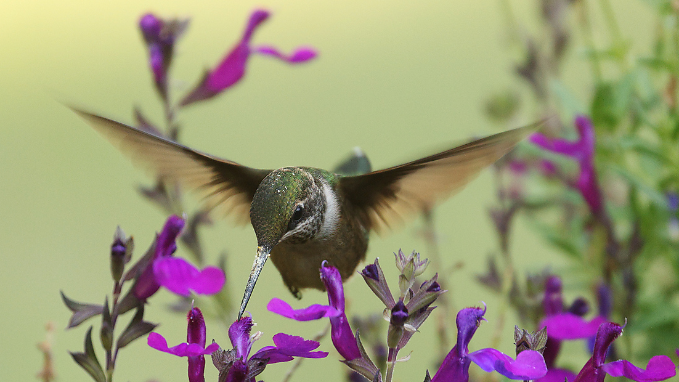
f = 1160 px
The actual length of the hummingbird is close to 12 cm.
